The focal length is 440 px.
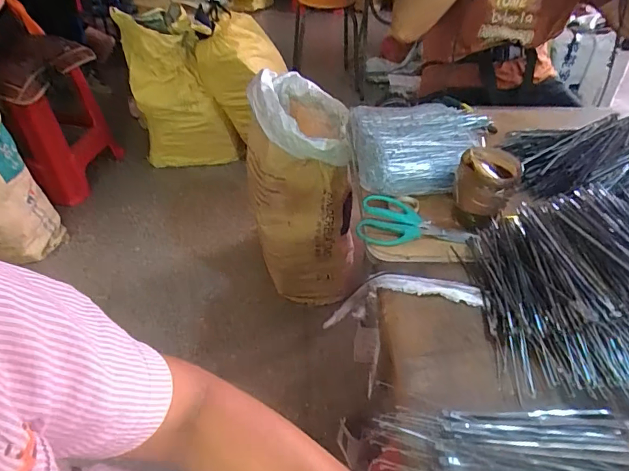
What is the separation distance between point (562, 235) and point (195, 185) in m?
1.47

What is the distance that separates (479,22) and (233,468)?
104.1cm

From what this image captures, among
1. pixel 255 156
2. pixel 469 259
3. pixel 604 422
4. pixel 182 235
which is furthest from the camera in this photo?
pixel 182 235

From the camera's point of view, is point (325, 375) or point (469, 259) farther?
point (325, 375)

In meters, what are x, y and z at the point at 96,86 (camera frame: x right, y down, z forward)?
(-1.049, -0.714, 2.129)

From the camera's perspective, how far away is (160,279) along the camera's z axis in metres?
1.40

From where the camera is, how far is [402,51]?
242.1cm

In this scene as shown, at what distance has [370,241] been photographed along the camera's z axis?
66.8 cm

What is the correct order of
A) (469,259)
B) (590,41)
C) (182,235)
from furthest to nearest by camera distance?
(590,41), (182,235), (469,259)

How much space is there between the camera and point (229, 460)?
13.06 inches

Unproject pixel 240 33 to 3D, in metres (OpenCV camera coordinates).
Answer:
(-0.225, -0.615, 1.352)

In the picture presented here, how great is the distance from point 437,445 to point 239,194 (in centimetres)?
140.0

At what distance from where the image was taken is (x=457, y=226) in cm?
68.9

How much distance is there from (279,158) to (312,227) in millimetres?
192

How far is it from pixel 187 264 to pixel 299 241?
45.8cm

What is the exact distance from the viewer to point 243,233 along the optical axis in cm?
149.4

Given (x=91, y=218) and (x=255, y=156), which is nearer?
(x=255, y=156)

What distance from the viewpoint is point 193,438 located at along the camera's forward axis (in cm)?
33.2

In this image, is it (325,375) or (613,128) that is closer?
(613,128)

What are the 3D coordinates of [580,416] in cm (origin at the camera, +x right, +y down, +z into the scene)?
(27.6, 18.8, 45.9)

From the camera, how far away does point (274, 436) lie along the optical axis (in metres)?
0.34

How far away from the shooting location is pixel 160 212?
1.59 metres

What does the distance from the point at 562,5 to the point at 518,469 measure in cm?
107.0
